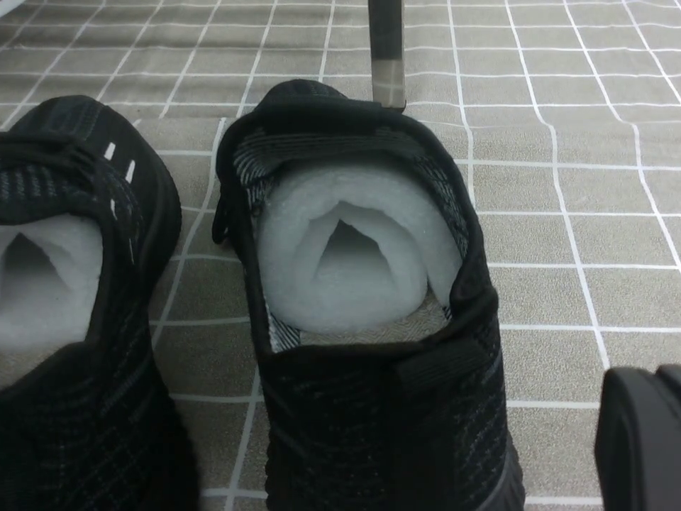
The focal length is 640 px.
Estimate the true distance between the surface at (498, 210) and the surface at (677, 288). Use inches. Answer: ~3.7 in
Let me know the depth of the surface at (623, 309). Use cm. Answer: ~28.3 cm
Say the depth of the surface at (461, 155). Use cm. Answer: ~37.6 cm
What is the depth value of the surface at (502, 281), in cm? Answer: ~30.0 cm
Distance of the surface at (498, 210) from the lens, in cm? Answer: ~33.8 cm
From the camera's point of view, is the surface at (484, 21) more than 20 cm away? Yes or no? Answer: Yes
